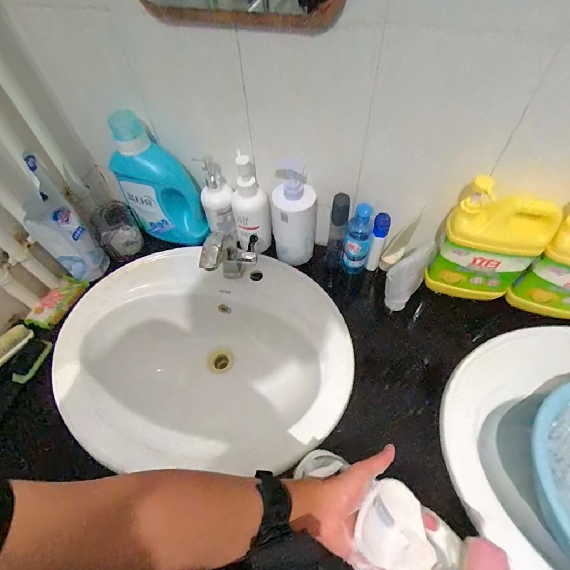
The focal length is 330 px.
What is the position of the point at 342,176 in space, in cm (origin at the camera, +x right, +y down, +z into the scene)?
(10.4, -19.6, 60.3)

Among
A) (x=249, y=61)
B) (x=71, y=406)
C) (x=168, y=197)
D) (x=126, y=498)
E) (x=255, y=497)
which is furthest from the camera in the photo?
(x=168, y=197)

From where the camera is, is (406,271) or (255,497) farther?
(406,271)

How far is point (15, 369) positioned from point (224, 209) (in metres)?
0.478

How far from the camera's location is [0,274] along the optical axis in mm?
619

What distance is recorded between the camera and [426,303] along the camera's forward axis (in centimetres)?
74.3

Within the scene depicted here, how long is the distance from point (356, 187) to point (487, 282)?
0.949 feet

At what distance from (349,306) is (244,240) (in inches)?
11.21

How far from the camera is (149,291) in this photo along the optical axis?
693 millimetres

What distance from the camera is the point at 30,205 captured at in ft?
1.927

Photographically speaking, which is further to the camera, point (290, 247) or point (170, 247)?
point (170, 247)

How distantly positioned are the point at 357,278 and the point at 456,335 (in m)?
0.244

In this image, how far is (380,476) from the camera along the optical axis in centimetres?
42.7

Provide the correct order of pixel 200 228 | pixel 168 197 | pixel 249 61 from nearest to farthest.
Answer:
1. pixel 249 61
2. pixel 168 197
3. pixel 200 228

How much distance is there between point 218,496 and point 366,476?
0.186m

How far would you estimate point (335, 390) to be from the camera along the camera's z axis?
55.5cm

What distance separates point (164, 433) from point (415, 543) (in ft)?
1.393

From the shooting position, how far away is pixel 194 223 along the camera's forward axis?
2.386 feet

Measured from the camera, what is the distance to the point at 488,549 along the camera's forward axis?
0.381 m

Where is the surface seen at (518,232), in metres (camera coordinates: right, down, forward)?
(0.362, -0.081, 0.518)

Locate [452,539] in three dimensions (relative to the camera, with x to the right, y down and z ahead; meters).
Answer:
(0.206, 0.314, 0.411)

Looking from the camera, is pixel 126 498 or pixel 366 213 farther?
pixel 366 213

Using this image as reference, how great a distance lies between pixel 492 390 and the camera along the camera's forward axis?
550mm
